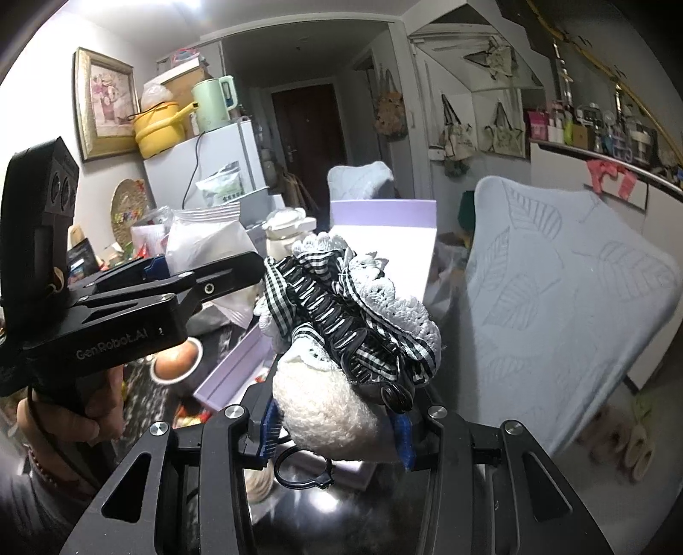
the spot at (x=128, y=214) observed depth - 0.607 metres
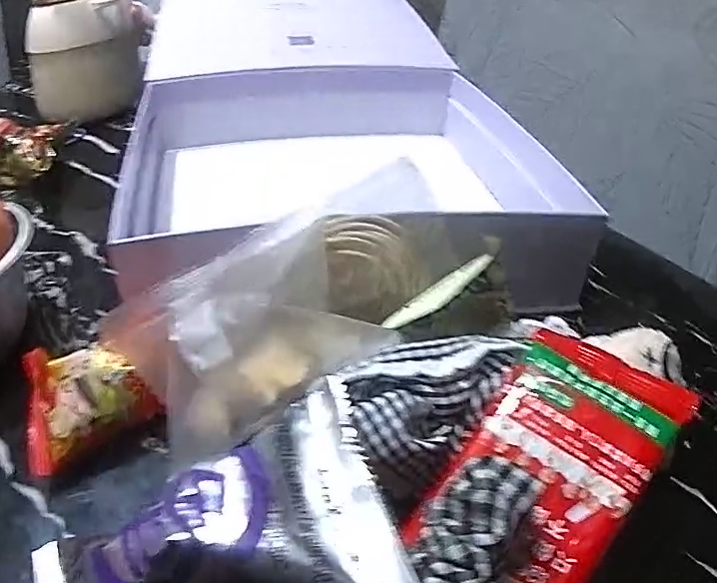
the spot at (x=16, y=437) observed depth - 0.224 metres
